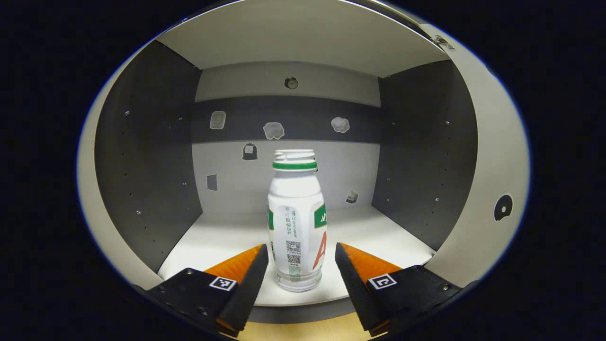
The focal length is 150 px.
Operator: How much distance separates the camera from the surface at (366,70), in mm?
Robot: 305
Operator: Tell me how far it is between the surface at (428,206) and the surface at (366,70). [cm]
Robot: 41.8
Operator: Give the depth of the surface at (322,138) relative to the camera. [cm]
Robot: 36.3
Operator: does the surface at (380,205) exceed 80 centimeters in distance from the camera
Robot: Nope.
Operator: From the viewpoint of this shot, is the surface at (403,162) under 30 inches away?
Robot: Yep.
